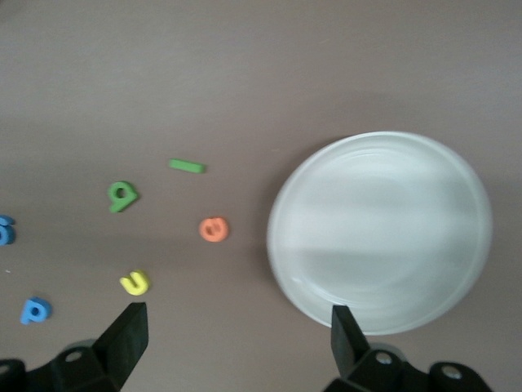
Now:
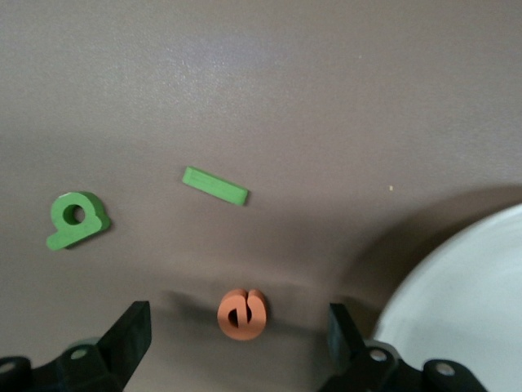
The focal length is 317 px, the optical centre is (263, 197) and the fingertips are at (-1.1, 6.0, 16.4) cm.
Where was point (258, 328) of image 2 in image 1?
[223, 234]
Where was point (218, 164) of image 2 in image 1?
[185, 154]
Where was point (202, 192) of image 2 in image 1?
[180, 170]
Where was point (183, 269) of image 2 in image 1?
[178, 212]
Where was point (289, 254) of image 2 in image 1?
[230, 193]
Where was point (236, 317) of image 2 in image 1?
[210, 230]
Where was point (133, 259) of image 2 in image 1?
[153, 211]
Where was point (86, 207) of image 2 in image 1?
[125, 188]
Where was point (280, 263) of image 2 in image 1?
[226, 199]
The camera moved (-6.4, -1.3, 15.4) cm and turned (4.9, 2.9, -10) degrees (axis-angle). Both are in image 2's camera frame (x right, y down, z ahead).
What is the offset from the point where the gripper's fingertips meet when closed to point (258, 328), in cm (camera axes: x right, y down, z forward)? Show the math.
Match in image 1: (223, 234)
Lens distortion: small
Without the rotation = (223, 234) rotated by (-4.9, -2.9, 10) degrees = (198, 253)
Shift in y = 253 - 328 = -75 px
Pixels from centre = 253 - 197 = 56 px
Depth = (focal length * move down - pixels from centre * move ahead) / shift = (317 * (-1.3) - 56 * 15.4) / (-75) = (-412.1 - 862.4) / (-75) = -1274.5 / (-75) = 17.0 cm
Right of the camera = (x - centre x) * depth / focal length = (258 - 263) * 17.0 / 317 = -0.3 cm
Down from the camera = (y - centre y) * depth / focal length = (328 - 197) * 17.0 / 317 = 7.0 cm
Offset = (right, down, depth) - fingertips = (-0.3, 7.0, 17.0) - (-1.1, 6.0, 16.4) = (0.8, 1.0, 0.6) cm
If I closed now, would that point be between the fingertips? maybe
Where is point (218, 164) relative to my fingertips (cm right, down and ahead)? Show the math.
Match in image 1: (185, 154)
Lens distortion: small
Without the rotation = (185, 154) rotated by (-4.9, -2.9, 10) degrees = (175, 167)
Shift in x = 175 - 218 = -43 px
Pixels from centre = 175 - 263 = -88 px
Depth = (focal length * move right - pixels from centre * move ahead) / shift = (317 * (-6.4) - (-88) * 15.4) / (-43) = (-2028.8 - (-1355.2)) / (-43) = -673.6 / (-43) = 15.7 cm
Right of the camera = (x - centre x) * depth / focal length = (218 - 263) * 15.7 / 317 = -2.2 cm
Down from the camera = (y - centre y) * depth / focal length = (164 - 197) * 15.7 / 317 = -1.6 cm
Offset = (right, down, depth) - fingertips = (-2.2, -1.6, 15.7) - (-1.1, 6.0, 16.4) = (-1.1, -7.6, -0.7) cm
If I closed now, would that point be between the fingertips? no
